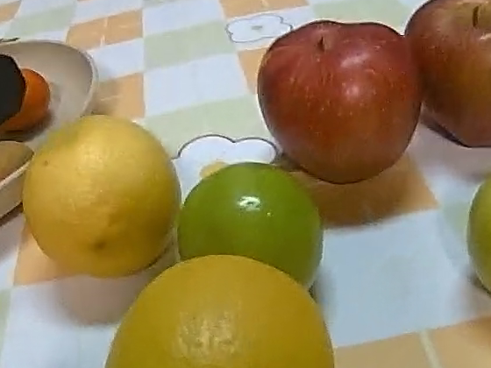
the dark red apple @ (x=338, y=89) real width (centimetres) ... 5.9
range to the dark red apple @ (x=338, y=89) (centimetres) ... 21.5
